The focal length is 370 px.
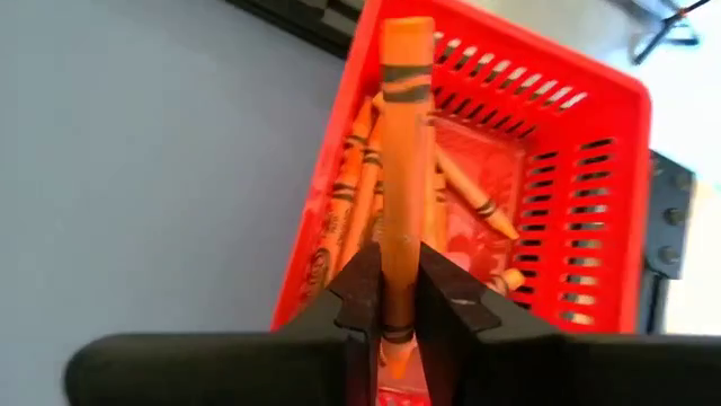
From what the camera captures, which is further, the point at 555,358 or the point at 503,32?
the point at 503,32

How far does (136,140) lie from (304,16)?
85 mm

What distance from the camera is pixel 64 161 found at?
0.135 m

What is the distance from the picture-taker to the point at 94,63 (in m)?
0.141

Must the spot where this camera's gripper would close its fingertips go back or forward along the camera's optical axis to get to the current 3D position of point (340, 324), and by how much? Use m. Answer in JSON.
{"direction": "back", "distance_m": 0.047}

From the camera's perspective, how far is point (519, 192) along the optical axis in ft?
0.588

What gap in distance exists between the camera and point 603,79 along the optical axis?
137 millimetres

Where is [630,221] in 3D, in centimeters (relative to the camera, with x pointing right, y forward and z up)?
(9.8, 13.1, -0.7)

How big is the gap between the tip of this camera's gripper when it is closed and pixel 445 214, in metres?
0.061

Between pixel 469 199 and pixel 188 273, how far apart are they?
0.123m

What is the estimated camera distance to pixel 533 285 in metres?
0.157

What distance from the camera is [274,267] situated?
15.0cm

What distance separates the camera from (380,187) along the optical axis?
152mm

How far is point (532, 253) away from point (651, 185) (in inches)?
3.30

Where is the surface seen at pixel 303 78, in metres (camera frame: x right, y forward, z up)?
(-0.025, 0.164, 0.055)

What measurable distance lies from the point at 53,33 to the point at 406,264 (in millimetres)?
160

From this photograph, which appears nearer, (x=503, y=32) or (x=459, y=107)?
(x=503, y=32)

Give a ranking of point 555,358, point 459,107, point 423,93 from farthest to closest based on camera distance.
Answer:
1. point 459,107
2. point 423,93
3. point 555,358

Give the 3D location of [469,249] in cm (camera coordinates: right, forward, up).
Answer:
(5.1, 17.0, -2.3)

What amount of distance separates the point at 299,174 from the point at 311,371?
5.05 inches

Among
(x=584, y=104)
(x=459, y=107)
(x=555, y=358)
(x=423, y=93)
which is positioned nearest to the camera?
(x=555, y=358)

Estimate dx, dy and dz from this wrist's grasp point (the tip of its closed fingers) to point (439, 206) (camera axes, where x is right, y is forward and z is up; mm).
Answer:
(23, 45, 16)

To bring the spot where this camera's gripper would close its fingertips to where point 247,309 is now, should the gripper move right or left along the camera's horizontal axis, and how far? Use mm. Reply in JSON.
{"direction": "left", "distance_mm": 55}

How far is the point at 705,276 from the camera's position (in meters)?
0.218

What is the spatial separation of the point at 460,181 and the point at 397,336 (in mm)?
95

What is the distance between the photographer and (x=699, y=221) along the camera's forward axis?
22.2 centimetres

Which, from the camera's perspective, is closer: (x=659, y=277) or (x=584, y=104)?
(x=584, y=104)
